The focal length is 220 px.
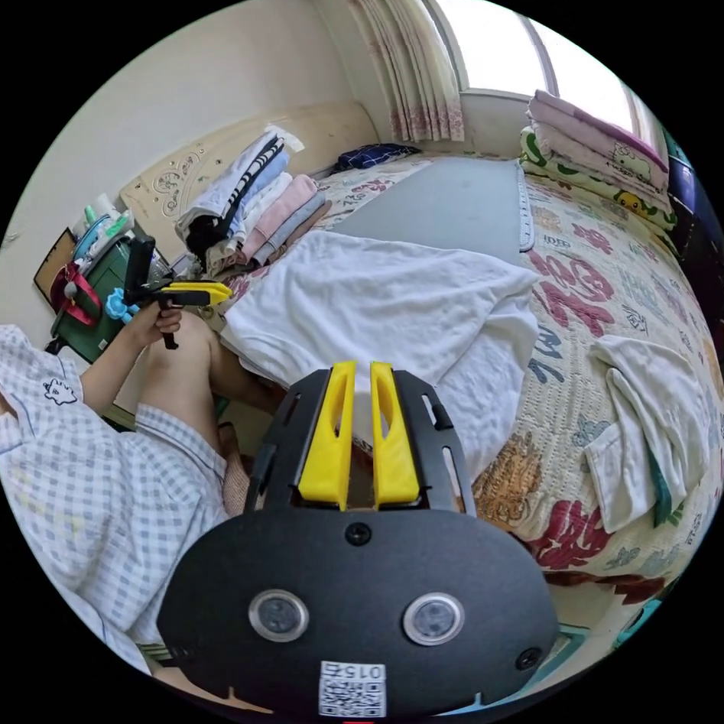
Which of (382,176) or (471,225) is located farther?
(382,176)

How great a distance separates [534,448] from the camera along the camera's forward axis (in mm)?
207

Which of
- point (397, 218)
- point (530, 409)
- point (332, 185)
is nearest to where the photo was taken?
point (530, 409)

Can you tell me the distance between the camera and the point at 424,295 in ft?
1.10

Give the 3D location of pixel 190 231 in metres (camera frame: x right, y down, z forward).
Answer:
(-0.497, -0.384, 0.444)

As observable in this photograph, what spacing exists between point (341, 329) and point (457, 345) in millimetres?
184

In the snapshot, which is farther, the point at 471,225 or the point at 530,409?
the point at 471,225

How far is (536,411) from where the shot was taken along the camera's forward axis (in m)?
0.23

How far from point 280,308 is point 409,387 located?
40.5 cm

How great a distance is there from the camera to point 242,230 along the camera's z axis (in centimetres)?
51.1

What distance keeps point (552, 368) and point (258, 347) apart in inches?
19.64

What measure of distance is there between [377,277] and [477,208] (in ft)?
1.52

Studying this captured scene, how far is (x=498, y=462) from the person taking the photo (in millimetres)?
219

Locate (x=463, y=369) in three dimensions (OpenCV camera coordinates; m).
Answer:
(0.134, 0.009, 0.268)

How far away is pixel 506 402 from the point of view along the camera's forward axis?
0.24m

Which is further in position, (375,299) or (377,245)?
(377,245)

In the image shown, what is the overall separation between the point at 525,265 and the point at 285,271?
56.6 cm

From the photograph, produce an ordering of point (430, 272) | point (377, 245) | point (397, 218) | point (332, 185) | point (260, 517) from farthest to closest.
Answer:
point (332, 185) → point (397, 218) → point (377, 245) → point (430, 272) → point (260, 517)

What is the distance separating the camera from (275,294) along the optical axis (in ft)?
1.52

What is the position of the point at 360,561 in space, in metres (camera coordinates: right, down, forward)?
(0.000, 0.046, 0.037)

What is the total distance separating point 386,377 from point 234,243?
0.65 m

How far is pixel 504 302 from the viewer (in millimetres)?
308

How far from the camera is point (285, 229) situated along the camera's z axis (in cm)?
64.6
